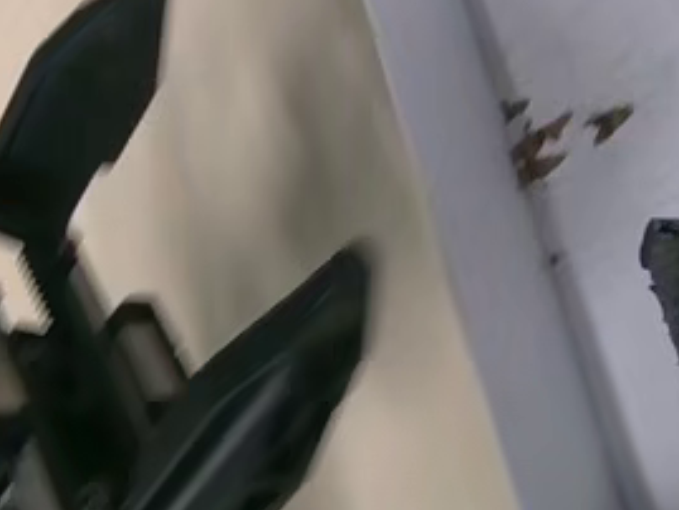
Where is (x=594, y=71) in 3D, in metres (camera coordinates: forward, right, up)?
(0.176, 0.043, 0.032)

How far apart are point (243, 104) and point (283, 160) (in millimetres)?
24

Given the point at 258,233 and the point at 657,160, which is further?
the point at 258,233

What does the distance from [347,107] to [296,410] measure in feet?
0.314

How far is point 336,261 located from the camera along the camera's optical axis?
15.6 centimetres

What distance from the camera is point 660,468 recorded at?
17.7 cm

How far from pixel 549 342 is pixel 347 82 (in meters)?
0.078

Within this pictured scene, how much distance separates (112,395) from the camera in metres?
0.196

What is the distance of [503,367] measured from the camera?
0.192 metres

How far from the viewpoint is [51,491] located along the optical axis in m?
0.176

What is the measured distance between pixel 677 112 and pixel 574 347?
46mm

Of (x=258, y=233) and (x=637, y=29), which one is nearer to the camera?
(x=637, y=29)

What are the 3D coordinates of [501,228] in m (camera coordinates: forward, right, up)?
(0.194, 0.030, 0.005)

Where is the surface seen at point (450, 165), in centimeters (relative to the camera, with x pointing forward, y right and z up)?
(19.6, 2.1, 1.8)

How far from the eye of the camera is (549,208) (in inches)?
7.39

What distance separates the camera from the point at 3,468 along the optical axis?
181 mm

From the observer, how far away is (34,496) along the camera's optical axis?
0.177 metres

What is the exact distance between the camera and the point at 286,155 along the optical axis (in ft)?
0.856

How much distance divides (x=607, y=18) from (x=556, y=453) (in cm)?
7.7
